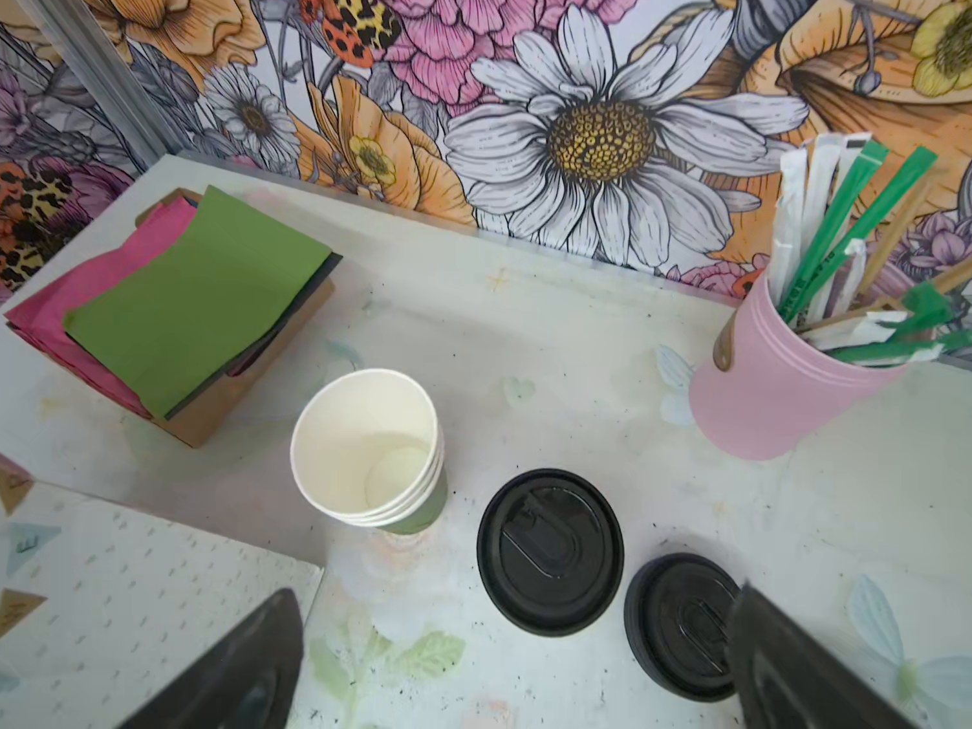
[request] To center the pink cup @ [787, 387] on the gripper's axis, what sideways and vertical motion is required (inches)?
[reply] right 7.8 in; down 2.6 in
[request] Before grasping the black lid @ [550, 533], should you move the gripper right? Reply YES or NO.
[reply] YES
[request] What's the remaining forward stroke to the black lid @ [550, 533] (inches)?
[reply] 4.9 in
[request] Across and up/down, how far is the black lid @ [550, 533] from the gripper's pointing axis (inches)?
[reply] right 0.9 in; down 4.3 in
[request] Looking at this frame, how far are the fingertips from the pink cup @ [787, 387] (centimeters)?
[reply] 29.2 cm
